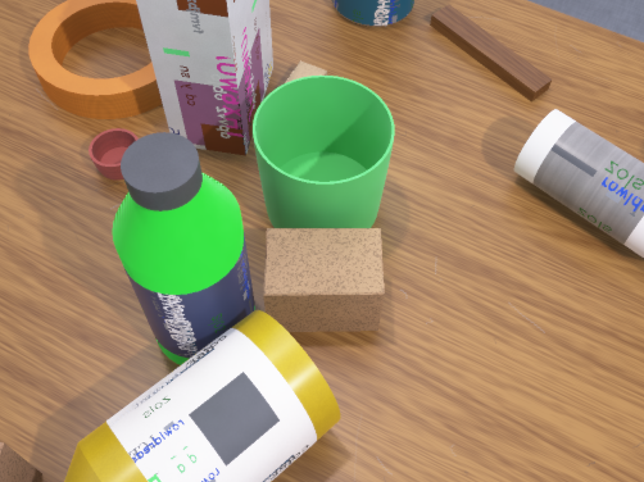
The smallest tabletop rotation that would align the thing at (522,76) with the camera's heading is 41°.
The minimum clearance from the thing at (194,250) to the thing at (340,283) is 0.3 in.
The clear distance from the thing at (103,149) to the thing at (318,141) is 3.2 in.
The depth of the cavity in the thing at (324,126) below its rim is 2.7 in.
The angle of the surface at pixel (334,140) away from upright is 3°.
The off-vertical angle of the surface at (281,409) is 54°.
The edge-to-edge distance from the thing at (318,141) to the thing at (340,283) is 0.4 in.
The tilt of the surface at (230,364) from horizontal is 16°.
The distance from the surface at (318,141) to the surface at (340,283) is 4.8 in.
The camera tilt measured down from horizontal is 59°.
